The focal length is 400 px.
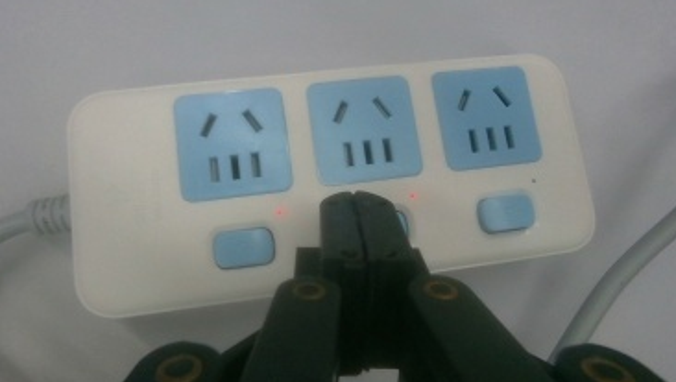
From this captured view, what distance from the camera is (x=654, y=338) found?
0.541 feet

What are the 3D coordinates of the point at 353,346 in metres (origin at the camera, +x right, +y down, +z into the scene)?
(0.003, 0.031, 0.079)

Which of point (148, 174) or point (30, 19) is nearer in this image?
point (148, 174)

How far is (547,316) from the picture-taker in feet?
0.527

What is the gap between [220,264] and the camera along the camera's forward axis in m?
0.118

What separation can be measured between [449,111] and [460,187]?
0.084ft

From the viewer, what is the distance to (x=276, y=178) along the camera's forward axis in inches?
4.88

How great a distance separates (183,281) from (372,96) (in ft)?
0.271

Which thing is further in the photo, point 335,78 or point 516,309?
point 516,309

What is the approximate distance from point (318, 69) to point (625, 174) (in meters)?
0.137

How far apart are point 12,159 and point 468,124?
16.4 cm

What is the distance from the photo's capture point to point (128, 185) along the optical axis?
0.386 ft

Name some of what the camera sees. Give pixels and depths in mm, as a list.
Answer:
- white power strip (333,176): 127 mm

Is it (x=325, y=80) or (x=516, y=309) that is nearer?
(x=325, y=80)

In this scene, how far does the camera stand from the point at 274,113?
12.7 centimetres

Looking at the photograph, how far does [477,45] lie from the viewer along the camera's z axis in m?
0.177

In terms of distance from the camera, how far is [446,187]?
5.17 inches

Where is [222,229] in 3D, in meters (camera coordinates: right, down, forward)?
(-0.035, 0.012, 0.119)
